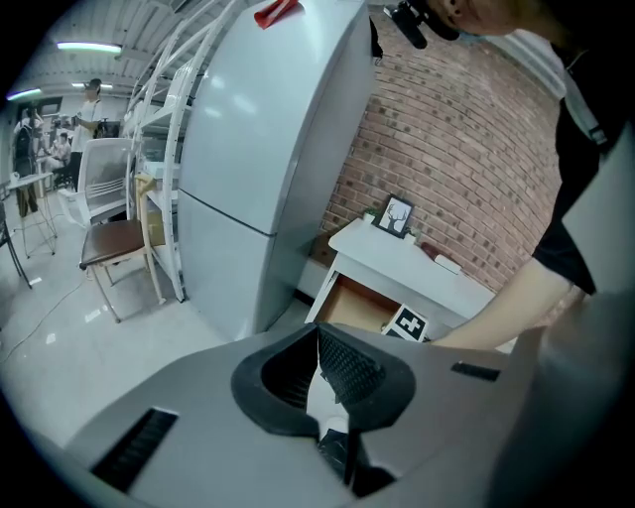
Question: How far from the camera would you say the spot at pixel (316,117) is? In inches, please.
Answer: 11.6 in.

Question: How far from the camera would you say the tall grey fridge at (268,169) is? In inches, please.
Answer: 12.4 in.

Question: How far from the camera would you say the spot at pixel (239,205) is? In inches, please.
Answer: 14.7 in.

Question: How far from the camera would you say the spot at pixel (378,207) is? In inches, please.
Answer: 31.7 in.

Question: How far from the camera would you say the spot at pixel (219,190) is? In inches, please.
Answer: 15.1 in.

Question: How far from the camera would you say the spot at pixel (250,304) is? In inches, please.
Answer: 19.5 in.

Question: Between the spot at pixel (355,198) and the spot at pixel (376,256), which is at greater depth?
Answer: The spot at pixel (355,198).

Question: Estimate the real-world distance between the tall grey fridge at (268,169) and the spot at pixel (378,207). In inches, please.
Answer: 26.8 in.

